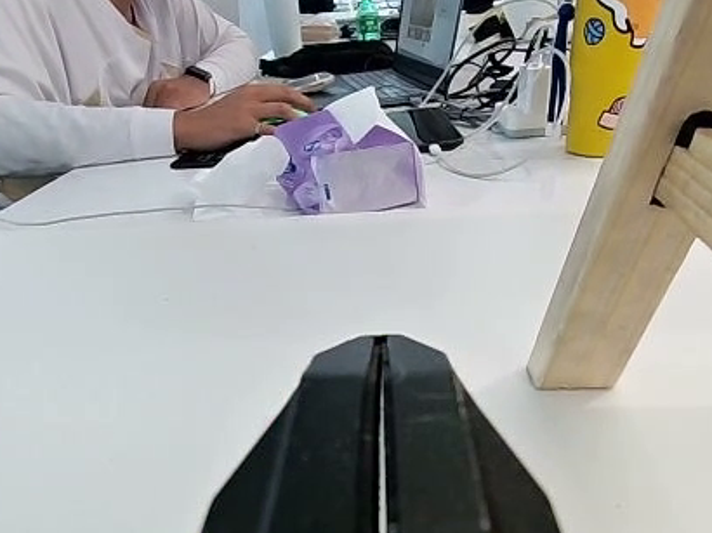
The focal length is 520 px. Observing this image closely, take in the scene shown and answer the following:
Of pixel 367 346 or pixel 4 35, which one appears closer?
pixel 367 346

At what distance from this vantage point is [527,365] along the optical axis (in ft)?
0.81

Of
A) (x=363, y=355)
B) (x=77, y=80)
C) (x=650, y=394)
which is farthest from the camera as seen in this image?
(x=77, y=80)

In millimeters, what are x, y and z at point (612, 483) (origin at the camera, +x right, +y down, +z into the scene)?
(93, 79, 182)

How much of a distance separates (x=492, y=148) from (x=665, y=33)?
0.48 m

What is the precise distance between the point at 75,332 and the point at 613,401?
0.965 ft

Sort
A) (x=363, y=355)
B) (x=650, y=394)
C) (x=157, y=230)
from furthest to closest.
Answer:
1. (x=157, y=230)
2. (x=650, y=394)
3. (x=363, y=355)

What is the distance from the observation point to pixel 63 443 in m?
0.23

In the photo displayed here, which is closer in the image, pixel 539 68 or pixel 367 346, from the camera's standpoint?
pixel 367 346

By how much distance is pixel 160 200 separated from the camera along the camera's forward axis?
538mm

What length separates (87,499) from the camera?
0.20m

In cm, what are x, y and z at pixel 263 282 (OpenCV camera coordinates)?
(-6.3, 1.1, 35.7)

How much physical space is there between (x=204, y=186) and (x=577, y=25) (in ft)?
1.28

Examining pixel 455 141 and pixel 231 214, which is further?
pixel 455 141

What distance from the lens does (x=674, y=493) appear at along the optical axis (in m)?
0.17

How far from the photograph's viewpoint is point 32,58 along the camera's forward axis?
0.72 metres

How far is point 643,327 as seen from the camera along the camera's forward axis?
208 mm

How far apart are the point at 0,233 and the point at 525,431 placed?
1.578 ft

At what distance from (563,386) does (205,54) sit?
1.06m

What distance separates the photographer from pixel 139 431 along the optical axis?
0.760 ft

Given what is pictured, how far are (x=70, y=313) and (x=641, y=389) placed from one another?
327 millimetres

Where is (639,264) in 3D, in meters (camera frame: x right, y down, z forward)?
(0.104, 0.000, 0.190)

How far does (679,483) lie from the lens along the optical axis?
0.18 meters
